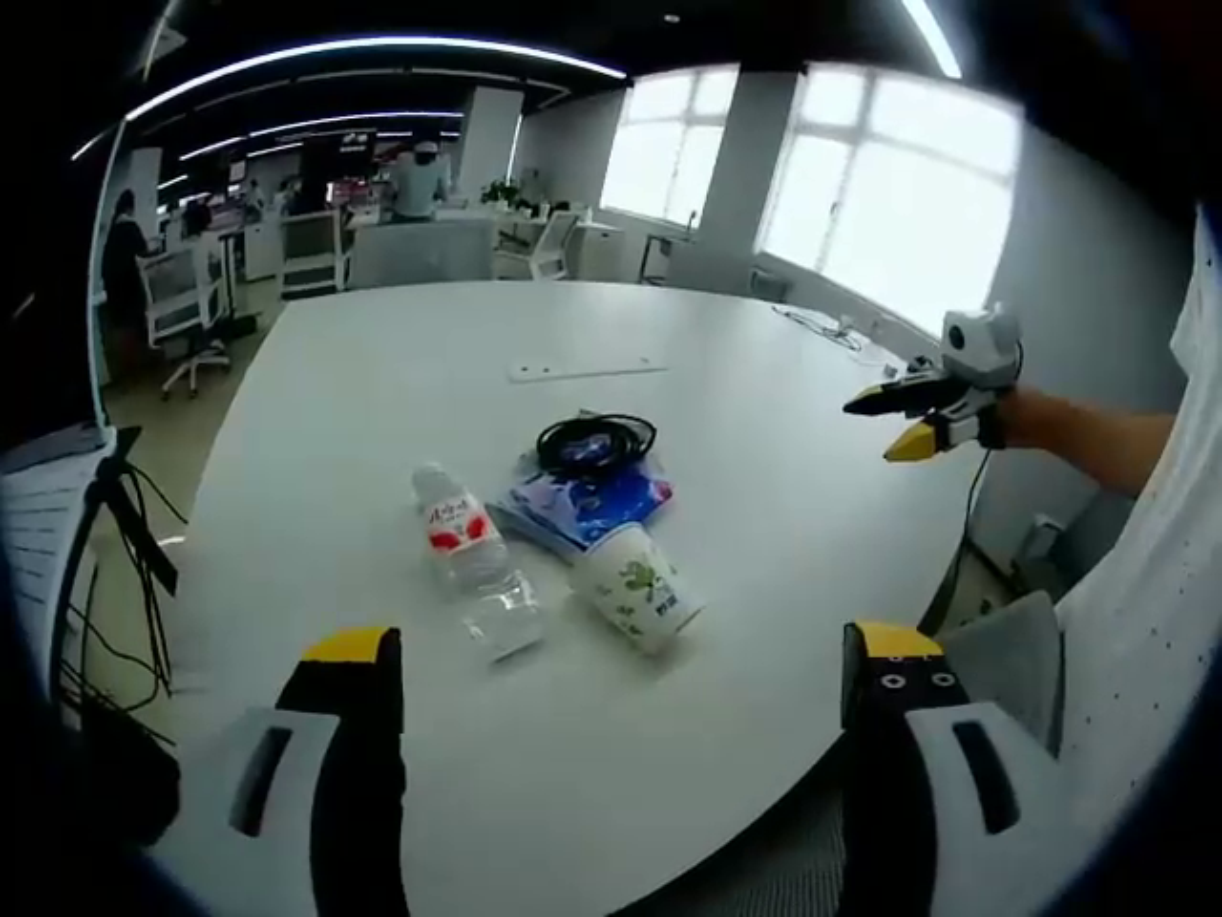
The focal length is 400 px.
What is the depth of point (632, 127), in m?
3.406
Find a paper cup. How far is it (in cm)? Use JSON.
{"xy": [625, 577], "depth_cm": 26.3}
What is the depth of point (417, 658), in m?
0.228
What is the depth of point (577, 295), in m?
1.027
